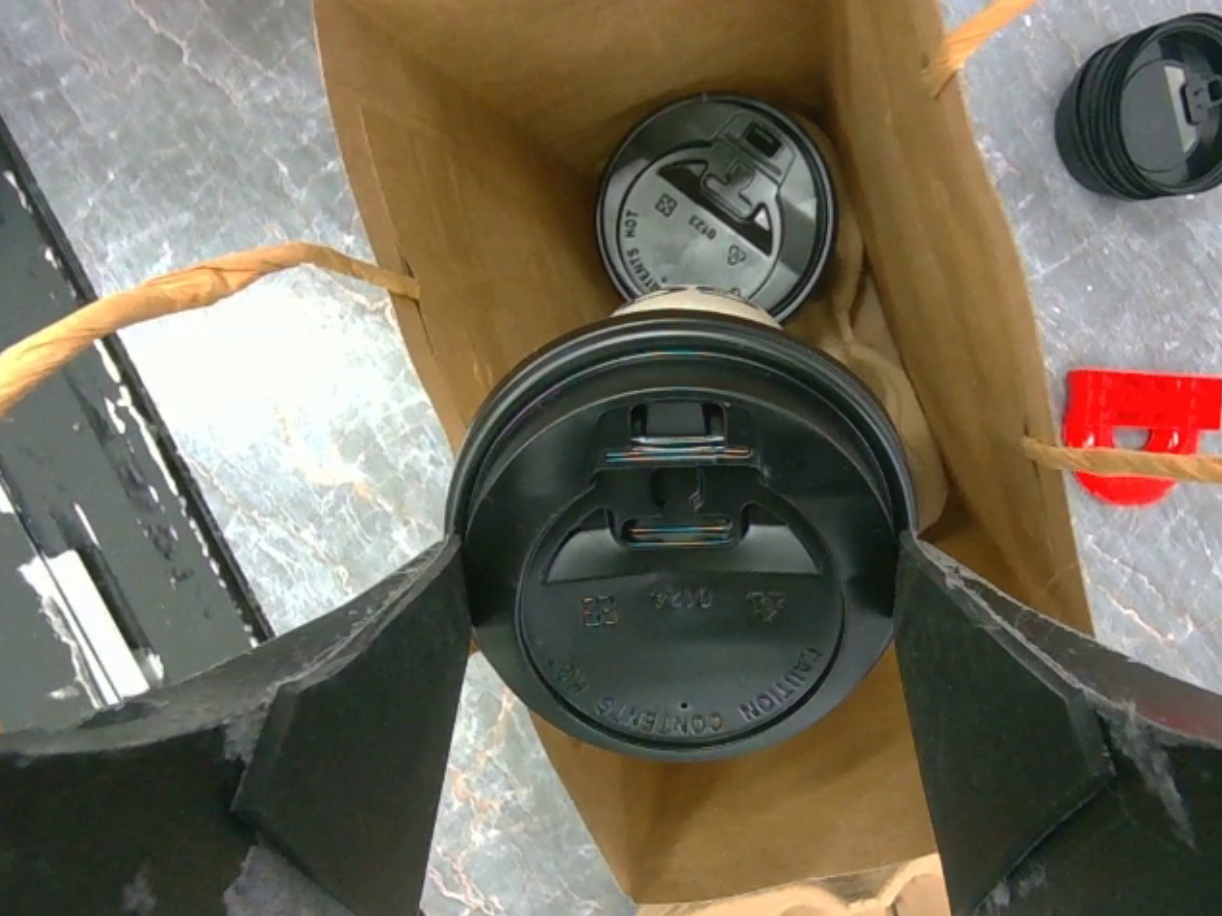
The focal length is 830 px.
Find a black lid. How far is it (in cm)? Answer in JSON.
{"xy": [682, 491], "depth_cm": 13.9}
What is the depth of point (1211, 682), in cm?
51.7
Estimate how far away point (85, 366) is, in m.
0.366
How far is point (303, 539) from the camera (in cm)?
38.9
